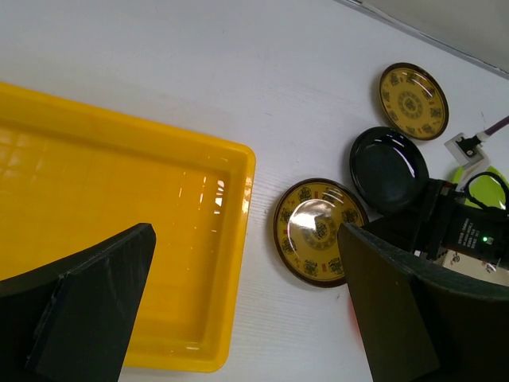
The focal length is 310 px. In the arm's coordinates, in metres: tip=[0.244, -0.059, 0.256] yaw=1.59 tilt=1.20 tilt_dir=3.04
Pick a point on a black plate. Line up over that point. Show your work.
Black plate: pixel (387, 165)
Spot straight below the gripper: (191, 265)
Error right in the image ~ 0.301 m
Error up in the image ~ 0.159 m
Image right, in the arm's axes = (cos(yaw), sin(yaw)) = (cos(1.59), sin(1.59)) = (-0.019, 1.000)
Image up, in the arm's axes = (-sin(yaw), cos(yaw)) = (-1.000, -0.019)
Move = error right * image right + error up * image up = 0.301 * (-0.019, 1.000) + 0.159 * (-1.000, -0.019) = (-0.165, 0.298) m
Target = tip + move = (0.244, -0.059) + (-0.165, 0.298) = (0.079, 0.239) m
Length of the move = sqrt((-0.165)**2 + 0.298**2) = 0.341 m
Lined up before moving (within 0.02 m)? 0.341 >= 0.02, so no
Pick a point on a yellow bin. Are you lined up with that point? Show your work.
Yellow bin: pixel (87, 171)
Spot straight below the gripper: (191, 265)
Error right in the image ~ -0.127 m
Error up in the image ~ 0.104 m
Image right, in the arm's axes = (cos(yaw), sin(yaw)) = (cos(1.59), sin(1.59)) = (-0.019, 1.000)
Image up, in the arm's axes = (-sin(yaw), cos(yaw)) = (-1.000, -0.019)
Move = error right * image right + error up * image up = -0.127 * (-0.019, 1.000) + 0.104 * (-1.000, -0.019) = (-0.102, -0.129) m
Target = tip + move = (0.244, -0.059) + (-0.102, -0.129) = (0.142, -0.188) m
Length of the move = sqrt((-0.102)**2 + (-0.129)**2) = 0.164 m
Lined up (within 0.02 m)? 0.164 >= 0.02, so no
